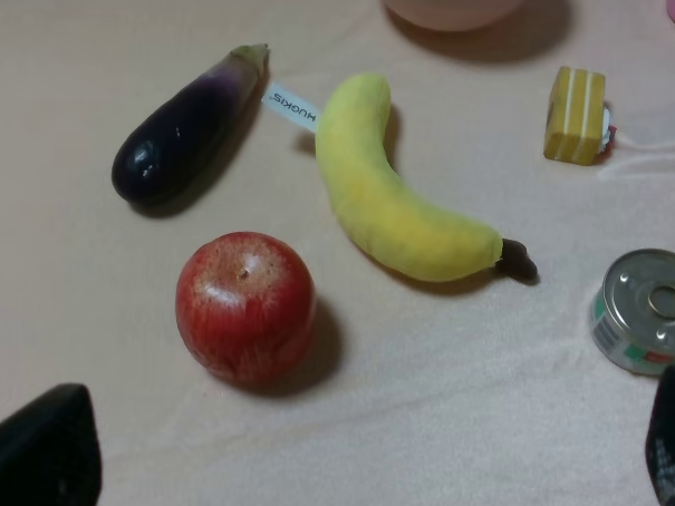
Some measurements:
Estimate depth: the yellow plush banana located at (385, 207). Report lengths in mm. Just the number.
388
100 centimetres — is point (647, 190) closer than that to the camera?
Yep
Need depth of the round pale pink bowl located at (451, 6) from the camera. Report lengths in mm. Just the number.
488
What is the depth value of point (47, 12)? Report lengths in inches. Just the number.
21.7
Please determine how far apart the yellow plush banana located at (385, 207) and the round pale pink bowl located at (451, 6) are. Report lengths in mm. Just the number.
188
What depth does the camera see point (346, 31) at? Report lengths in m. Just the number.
0.539
